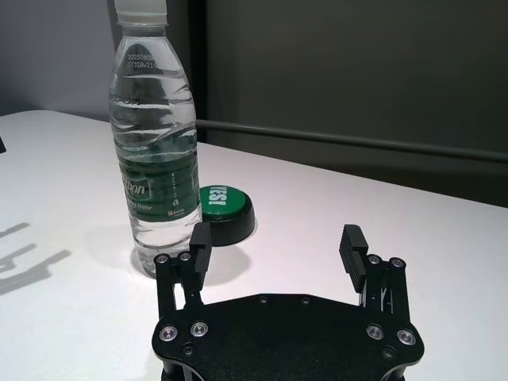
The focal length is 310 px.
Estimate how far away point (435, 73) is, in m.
0.781
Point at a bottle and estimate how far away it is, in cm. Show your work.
Location: (152, 113)
Edges: (114, 140), (196, 132)
Span in pixels = sqrt((196 - 114)**2 + (140 - 132)**2) = 82 px
True span ~ 5.5 cm
Distance = focal length * true span / span in pixels = 310 * 5.5 / 82 = 20.8 cm
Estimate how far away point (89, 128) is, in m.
0.598
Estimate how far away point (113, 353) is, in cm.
21.6
